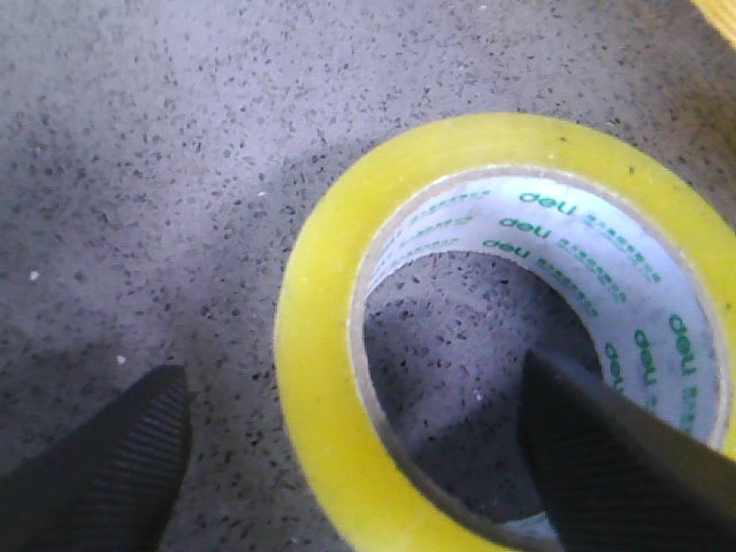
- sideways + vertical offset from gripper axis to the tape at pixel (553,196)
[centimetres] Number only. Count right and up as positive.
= (4.4, 3.8)
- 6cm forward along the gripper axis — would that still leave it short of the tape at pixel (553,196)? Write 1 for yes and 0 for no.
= 0
